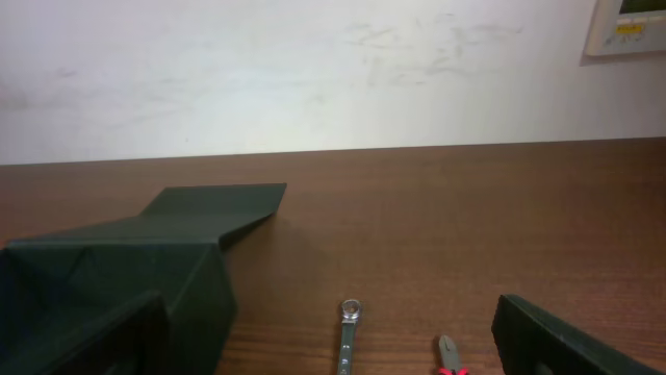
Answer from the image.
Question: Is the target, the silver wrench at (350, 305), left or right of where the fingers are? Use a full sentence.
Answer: Relative to the gripper, the silver wrench at (350, 305) is on the right.

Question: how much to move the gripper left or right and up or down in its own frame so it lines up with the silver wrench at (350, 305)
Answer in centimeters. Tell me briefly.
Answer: Shift 2 centimeters to the right and 17 centimeters down.

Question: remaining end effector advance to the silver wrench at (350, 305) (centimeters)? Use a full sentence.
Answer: Ignoring sideways offset, the silver wrench at (350, 305) is ahead of the fingertips along the gripper's axis by 18 centimeters.

